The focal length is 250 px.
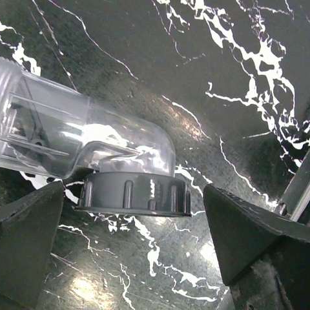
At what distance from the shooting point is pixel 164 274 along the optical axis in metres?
0.20

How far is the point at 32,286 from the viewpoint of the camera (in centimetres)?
10.1

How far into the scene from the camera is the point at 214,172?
21.1 cm

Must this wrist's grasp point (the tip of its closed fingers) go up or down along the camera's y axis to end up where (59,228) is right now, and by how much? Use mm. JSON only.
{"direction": "down", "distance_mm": 29}

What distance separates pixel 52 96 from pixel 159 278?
0.503ft

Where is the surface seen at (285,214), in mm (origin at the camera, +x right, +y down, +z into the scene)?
(129, 59, 258)

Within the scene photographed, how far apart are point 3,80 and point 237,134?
17.9 centimetres

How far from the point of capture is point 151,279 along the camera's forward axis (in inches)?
7.49

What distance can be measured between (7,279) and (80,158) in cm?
6.1

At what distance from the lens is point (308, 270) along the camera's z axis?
0.208 feet

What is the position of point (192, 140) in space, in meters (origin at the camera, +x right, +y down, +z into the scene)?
(0.030, -0.011, 0.203)

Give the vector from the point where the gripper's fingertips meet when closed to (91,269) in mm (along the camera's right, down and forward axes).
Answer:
(-31, 60, 24)

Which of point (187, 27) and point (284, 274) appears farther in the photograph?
point (187, 27)

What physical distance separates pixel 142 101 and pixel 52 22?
8.0 cm

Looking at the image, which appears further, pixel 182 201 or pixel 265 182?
pixel 265 182

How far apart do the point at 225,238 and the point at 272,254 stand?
4.0 cm

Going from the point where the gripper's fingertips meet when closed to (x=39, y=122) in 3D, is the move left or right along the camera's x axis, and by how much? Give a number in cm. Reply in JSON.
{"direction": "left", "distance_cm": 4.2}

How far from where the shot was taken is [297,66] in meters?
0.25

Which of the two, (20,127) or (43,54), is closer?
(20,127)

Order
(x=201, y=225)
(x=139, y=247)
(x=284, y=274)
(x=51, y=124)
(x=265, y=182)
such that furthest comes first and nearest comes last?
1. (x=265, y=182)
2. (x=201, y=225)
3. (x=139, y=247)
4. (x=51, y=124)
5. (x=284, y=274)

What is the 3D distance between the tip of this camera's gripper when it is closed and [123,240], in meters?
0.05

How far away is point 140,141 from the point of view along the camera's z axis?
140 mm

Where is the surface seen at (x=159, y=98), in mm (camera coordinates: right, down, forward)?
(3, -43, 192)

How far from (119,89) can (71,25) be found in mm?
53

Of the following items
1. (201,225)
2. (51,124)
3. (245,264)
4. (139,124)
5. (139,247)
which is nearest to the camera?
(245,264)

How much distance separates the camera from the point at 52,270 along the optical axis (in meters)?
0.16

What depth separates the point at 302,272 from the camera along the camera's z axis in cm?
6.5
